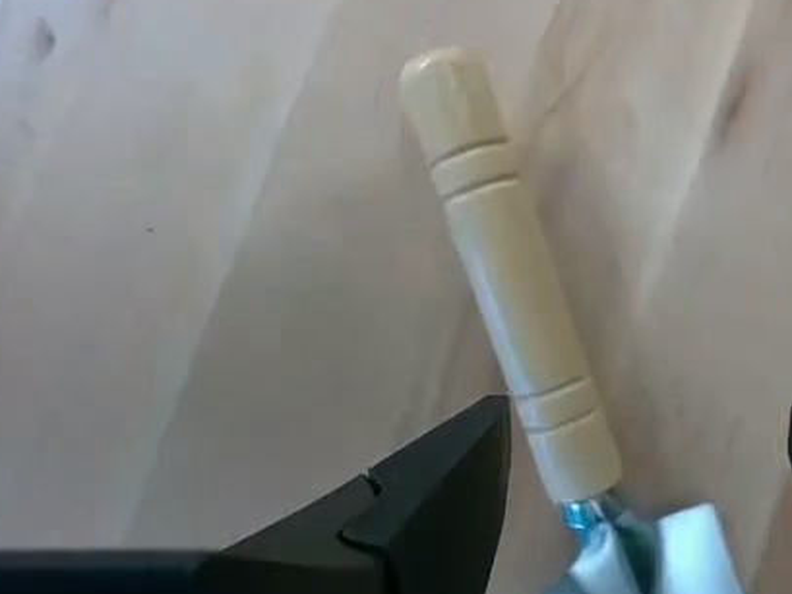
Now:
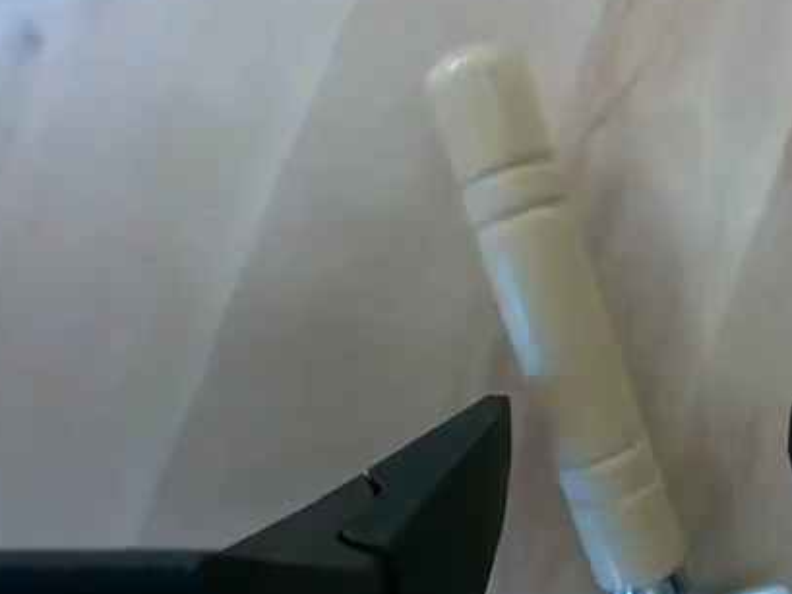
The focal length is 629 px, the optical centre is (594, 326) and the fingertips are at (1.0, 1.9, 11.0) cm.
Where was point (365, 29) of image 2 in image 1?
[345, 30]
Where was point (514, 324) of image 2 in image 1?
[477, 280]
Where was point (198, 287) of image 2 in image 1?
[196, 262]
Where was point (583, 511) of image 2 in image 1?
[535, 433]
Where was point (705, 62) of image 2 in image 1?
[640, 63]
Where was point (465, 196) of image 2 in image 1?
[433, 172]
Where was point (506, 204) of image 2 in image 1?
[469, 179]
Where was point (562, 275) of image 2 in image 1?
[517, 239]
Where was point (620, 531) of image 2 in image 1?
[567, 451]
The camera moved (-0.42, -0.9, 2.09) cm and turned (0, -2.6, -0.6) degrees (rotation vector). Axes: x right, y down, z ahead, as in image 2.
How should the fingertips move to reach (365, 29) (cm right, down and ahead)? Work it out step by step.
Match in image 1: (345, 30)
Lens distortion: small
Without the rotation = (345, 30) rotated by (0, 2.6, 0.6) degrees = (380, 32)
Shift in x = 380 - 365 = 15 px
Pixels from centre = 380 - 594 = -214 px
Depth = (focal length * move right - pixels from centre * move ahead) / shift = (629 * (-0.42) - (-214) * 2.09) / 15 = (-264.18 - (-447.26)) / 15 = 183.08 / 15 = 12.2 cm
Right of the camera = (x - centre x) * depth / focal length = (365 - 594) * 12.2 / 629 = -4.4 cm
Down from the camera = (y - centre y) * depth / focal length = (29 - 326) * 12.2 / 629 = -5.8 cm
From the fingertips = (right, down, depth) - fingertips = (-4.4, -5.8, 12.2) - (1.0, 1.9, 11.0) = (-5.4, -7.7, 1.2) cm
Is that point where the fingertips would close? no
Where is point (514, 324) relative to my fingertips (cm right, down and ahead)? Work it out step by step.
Match in image 1: (477, 280)
Lens distortion: small
Without the rotation = (477, 280) rotated by (0, 2.6, 0.6) degrees = (507, 279)
Shift in y = 279 - 324 = -45 px
Pixels from centre = 279 - 326 = -47 px
Depth = (focal length * move down - pixels from centre * move ahead) / shift = (629 * (-0.9) - (-47) * 2.09) / (-45) = (-566.1 - (-98.23)) / (-45) = -467.87 / (-45) = 10.4 cm
Right of the camera = (x - centre x) * depth / focal length = (514 - 594) * 10.4 / 629 = -1.3 cm
Down from the camera = (y - centre y) * depth / focal length = (324 - 326) * 10.4 / 629 = 0.0 cm
From the fingertips = (right, down, depth) - fingertips = (-1.3, 0.0, 10.4) - (1.0, 1.9, 11.0) = (-2.3, -1.9, -0.6) cm
Is that point where the fingertips would close? no
